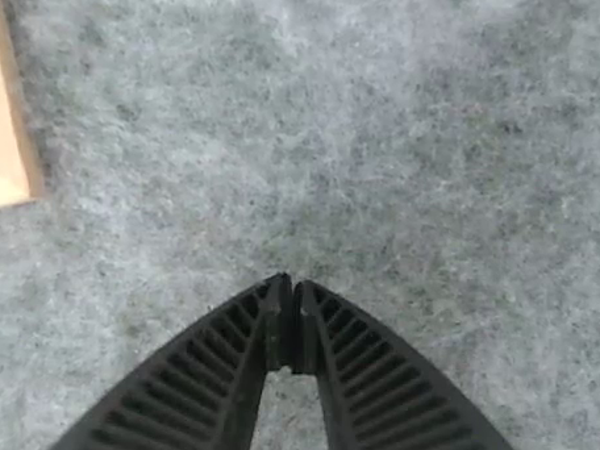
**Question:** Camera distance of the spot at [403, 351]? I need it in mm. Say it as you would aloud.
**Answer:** One hundred three millimetres

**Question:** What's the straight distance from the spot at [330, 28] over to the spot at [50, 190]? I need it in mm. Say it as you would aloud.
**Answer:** Seventy-one millimetres

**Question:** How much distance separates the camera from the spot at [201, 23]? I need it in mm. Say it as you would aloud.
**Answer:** One hundred thirty-one millimetres

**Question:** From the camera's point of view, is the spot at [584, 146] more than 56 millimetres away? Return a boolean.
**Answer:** True

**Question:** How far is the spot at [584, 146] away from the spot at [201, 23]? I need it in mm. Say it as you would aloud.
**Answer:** Ninety-three millimetres

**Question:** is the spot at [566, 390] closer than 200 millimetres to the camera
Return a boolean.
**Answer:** True

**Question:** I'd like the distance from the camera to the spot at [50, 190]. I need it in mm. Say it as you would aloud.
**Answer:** One hundred thirty-two millimetres

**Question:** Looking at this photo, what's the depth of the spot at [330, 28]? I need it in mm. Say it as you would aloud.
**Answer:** One hundred thirty-two millimetres

